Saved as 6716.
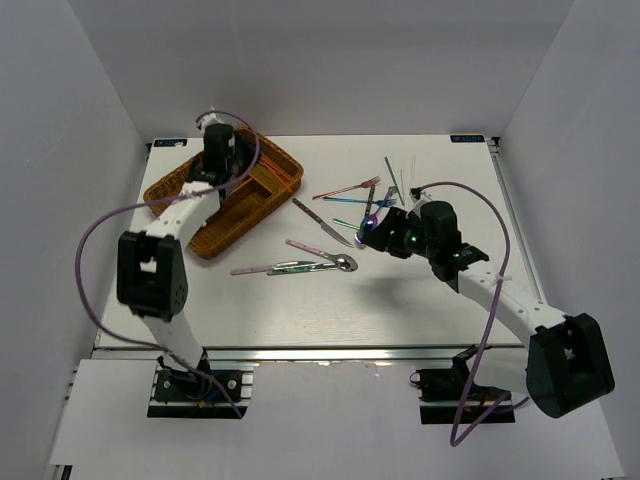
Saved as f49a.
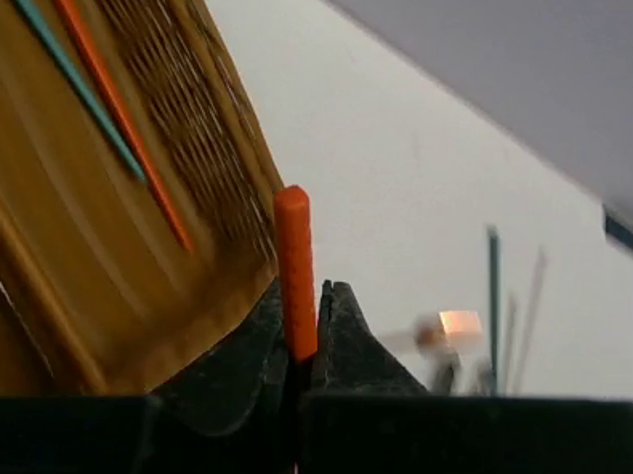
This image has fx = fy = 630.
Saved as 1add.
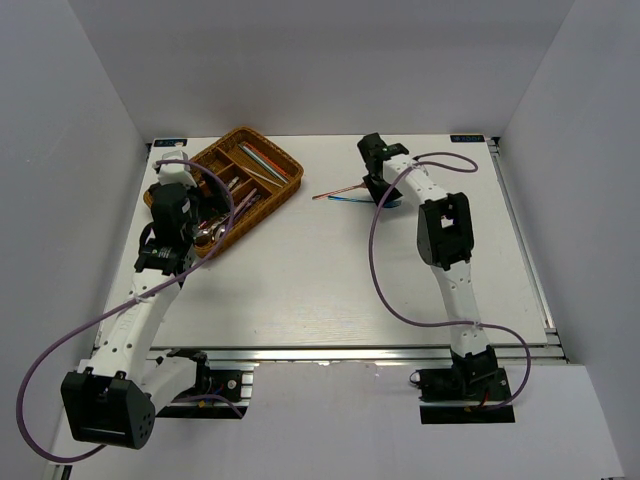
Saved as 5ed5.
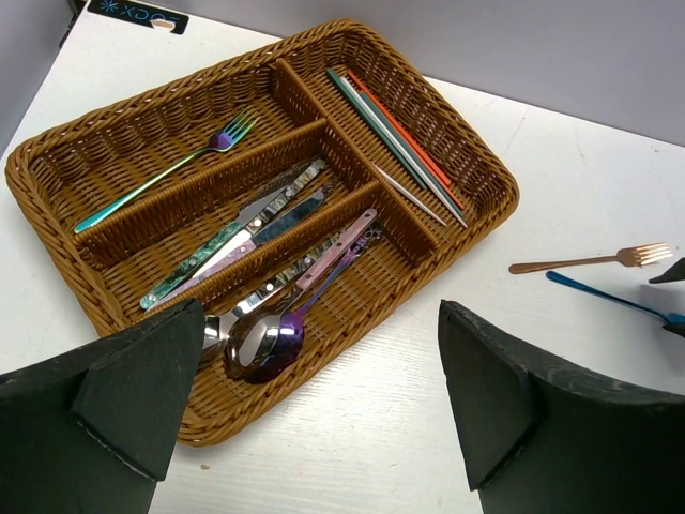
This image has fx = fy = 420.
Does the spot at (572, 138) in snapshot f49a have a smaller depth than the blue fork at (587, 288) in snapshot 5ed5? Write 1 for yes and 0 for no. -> 0
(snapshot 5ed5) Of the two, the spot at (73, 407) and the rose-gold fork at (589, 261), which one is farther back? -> the rose-gold fork at (589, 261)
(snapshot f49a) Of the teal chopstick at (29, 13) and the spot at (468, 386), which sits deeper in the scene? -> the spot at (468, 386)
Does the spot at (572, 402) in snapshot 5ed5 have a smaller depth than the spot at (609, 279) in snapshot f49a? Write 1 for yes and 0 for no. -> 1
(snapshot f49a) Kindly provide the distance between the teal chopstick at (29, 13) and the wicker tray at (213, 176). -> approx. 116 millimeters
